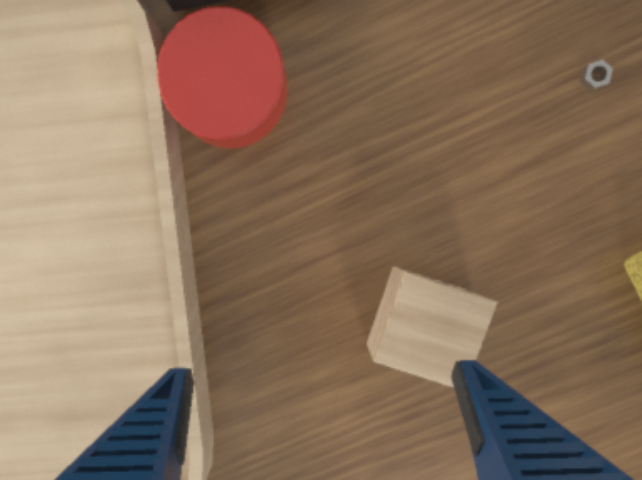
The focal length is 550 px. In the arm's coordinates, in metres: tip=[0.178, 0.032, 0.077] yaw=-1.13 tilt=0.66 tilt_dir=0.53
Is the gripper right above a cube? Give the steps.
Cube: pixel (427, 325)
Where the gripper would land if lowered vertically: (323, 316)
Offset right in the image ≈ 0.038 m
Offset up in the image ≈ 0.001 m
Image right, in the arm's axes = (cos(yaw), sin(yaw)) = (cos(-1.13), sin(-1.13)) = (0.427, -0.904)
Image up, in the arm's axes = (-sin(yaw), cos(yaw)) = (0.904, 0.427)
Move = offset right × image right + offset up × image up = 0.038 × (0.427, -0.904) + 0.001 × (0.904, 0.427) = (0.017, -0.034) m
Goal = tip + move = (0.178, 0.032) + (0.017, -0.034) = (0.195, -0.002) m
Distance to move = √(0.017² + (-0.034)²) = 0.038 m
Lined up (within 0.02 m)? 0.038 ≥ 0.02, so no
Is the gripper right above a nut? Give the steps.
Nut: pixel (602, 70)
Where the gripper would land if lowered vertically: (323, 316)
Offset right in the image ≈ 0.114 m
Offset up in the image ≈ 0.098 m
Image right, in the arm's axes = (cos(yaw), sin(yaw)) = (cos(-1.13), sin(-1.13)) = (0.427, -0.904)
Image up, in the arm's axes = (-sin(yaw), cos(yaw)) = (0.904, 0.427)
Move = offset right × image right + offset up × image up = 0.114 × (0.427, -0.904) + 0.098 × (0.904, 0.427) = (0.137, -0.061) m
Goal = tip + move = (0.178, 0.032) + (0.137, -0.061) = (0.315, -0.029) m
Distance to move = √(0.137² + (-0.061)²) = 0.150 m
Lined up (within 0.02 m)? 0.150 ≥ 0.02, so no
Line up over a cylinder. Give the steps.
Cylinder: pixel (222, 77)
Where the gripper would land if lowered vertically: (323, 316)
Offset right in the image ≈ -0.037 m
Offset up in the image ≈ 0.095 m
Image right, in the arm's axes = (cos(yaw), sin(yaw)) = (cos(-1.13), sin(-1.13)) = (0.427, -0.904)
Image up, in the arm's axes = (-sin(yaw), cos(yaw)) = (0.904, 0.427)
Move = offset right × image right + offset up × image up = -0.037 × (0.427, -0.904) + 0.095 × (0.904, 0.427) = (0.070, 0.074) m
Goal = tip + move = (0.178, 0.032) + (0.070, 0.074) = (0.248, 0.106) m
Distance to move = √(0.070² + 0.074²) = 0.102 m
Lined up to begin with (within 0.02 m)? 0.102 ≥ 0.02, so no
